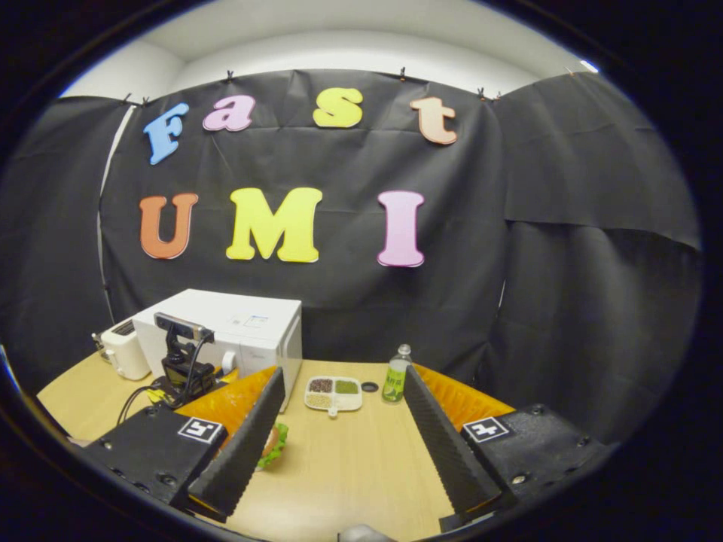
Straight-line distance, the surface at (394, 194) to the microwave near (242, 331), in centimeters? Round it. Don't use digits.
sixty-nine centimetres
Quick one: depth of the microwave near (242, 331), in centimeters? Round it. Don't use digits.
forty-six centimetres
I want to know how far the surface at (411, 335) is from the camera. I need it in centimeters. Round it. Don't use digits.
eighty-nine centimetres
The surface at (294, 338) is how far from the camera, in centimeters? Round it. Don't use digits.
sixty-one centimetres
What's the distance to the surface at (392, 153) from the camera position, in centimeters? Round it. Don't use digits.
seventy-nine centimetres
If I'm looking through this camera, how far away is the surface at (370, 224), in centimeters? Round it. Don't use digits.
eighty-three centimetres
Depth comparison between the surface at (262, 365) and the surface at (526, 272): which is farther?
the surface at (526, 272)
